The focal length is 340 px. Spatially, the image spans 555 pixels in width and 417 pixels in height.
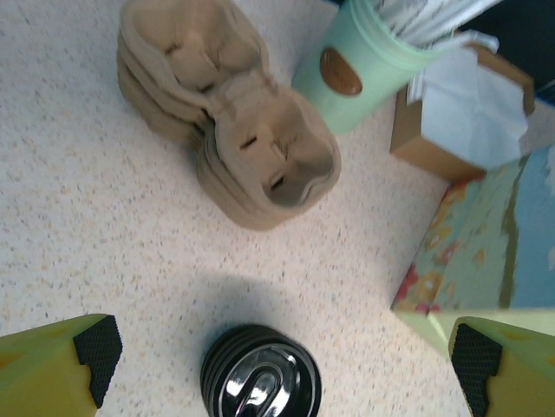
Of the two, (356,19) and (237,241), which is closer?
(356,19)

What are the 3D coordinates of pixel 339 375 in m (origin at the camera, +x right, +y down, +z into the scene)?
(0.065, 0.176, 0.352)

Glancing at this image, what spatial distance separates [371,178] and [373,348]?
20.5cm

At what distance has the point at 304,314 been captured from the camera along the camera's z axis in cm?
35.7

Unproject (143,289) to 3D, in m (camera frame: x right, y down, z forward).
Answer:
(-0.123, 0.075, 0.308)

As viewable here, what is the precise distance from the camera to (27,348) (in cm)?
7.0

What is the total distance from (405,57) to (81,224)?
1.076 feet

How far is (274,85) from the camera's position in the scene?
0.962ft

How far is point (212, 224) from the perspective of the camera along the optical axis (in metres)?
0.346

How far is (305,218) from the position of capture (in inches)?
15.23

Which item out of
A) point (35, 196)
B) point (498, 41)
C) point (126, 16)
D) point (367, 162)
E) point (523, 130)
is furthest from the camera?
point (498, 41)

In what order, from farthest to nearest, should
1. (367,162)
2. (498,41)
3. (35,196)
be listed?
(498,41) > (367,162) > (35,196)

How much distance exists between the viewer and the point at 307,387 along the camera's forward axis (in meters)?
0.273

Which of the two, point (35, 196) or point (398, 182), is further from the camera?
point (398, 182)

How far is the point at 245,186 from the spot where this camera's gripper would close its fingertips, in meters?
0.175

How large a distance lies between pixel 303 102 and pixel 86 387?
0.885 ft

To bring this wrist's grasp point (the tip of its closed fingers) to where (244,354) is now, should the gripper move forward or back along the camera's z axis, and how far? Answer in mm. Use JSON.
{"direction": "forward", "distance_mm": 162}

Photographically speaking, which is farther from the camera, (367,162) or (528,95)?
(528,95)

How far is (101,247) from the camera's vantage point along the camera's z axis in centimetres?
30.5

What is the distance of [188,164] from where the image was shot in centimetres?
35.4

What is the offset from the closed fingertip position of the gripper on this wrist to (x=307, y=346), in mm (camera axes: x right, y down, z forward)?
(30, 108, 255)

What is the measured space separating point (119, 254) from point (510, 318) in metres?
0.338

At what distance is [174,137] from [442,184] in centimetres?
37.5

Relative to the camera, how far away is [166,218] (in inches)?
13.05

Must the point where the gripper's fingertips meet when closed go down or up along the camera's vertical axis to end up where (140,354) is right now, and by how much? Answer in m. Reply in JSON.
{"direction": "down", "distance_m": 0.093}

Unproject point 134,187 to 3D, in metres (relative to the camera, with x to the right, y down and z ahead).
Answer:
(-0.139, -0.020, 0.329)

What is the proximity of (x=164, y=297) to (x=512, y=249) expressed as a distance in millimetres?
318
